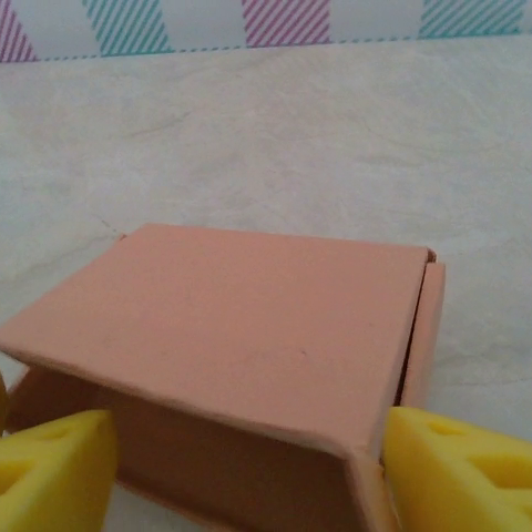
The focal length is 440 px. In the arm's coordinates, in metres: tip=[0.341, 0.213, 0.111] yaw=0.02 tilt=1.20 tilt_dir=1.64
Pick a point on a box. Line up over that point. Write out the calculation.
Box: pixel (248, 357)
Where the gripper would land: (280, 524)
Offset right in the image: about -0.002 m
Offset up in the image: about 0.029 m
Image right, in the arm's axes = (cos(yaw), sin(yaw)) = (cos(0.02), sin(0.02)) = (1.000, 0.020)
Image up, in the arm's axes = (-sin(yaw), cos(yaw)) = (-0.020, 1.000)
Move = offset right * image right + offset up * image up = -0.002 * (1.000, 0.020) + 0.029 * (-0.020, 1.000) = (-0.003, 0.029) m
New position = tip + move = (0.341, 0.213) + (-0.003, 0.029) = (0.338, 0.242) m
Distance to move = sqrt((-0.003)^2 + 0.029^2) = 0.029 m
Already lined up (within 0.02 m)? 0.029 >= 0.02, so no
